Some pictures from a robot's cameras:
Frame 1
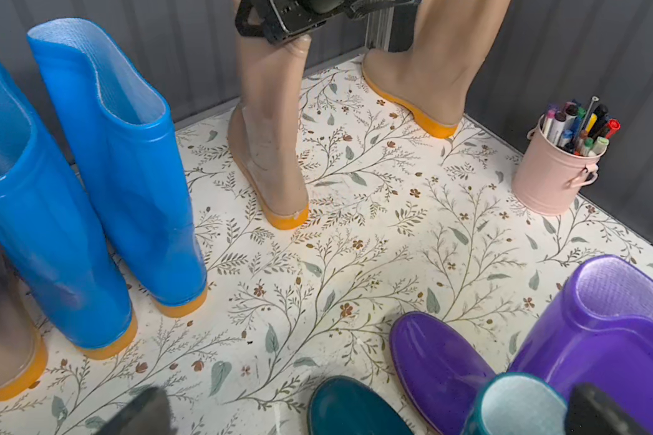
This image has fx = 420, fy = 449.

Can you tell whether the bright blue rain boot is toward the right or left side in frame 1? left
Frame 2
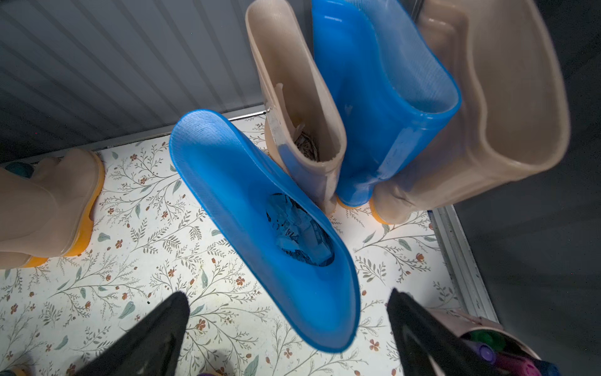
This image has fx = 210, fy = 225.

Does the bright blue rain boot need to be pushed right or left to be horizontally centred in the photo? left
